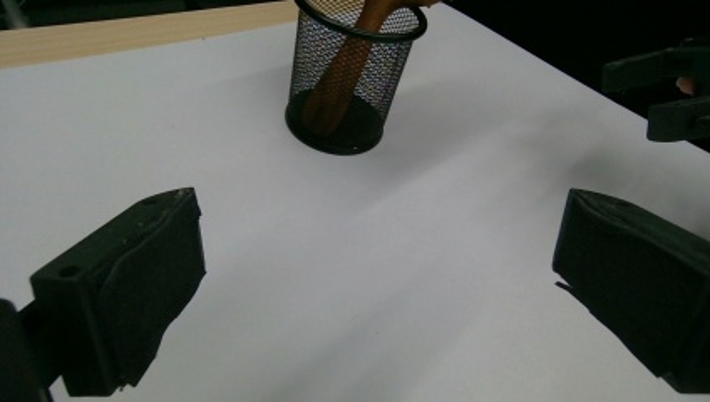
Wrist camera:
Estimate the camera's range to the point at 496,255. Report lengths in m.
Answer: About 0.253 metres from the camera.
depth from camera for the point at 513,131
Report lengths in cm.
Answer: 36.6 centimetres or so.
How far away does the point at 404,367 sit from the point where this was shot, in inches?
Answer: 7.4 inches from the camera.
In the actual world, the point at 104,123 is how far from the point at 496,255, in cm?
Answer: About 28.9 centimetres.
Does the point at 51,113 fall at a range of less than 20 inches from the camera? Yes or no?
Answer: yes
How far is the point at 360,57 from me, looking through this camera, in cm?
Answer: About 22.5 centimetres.
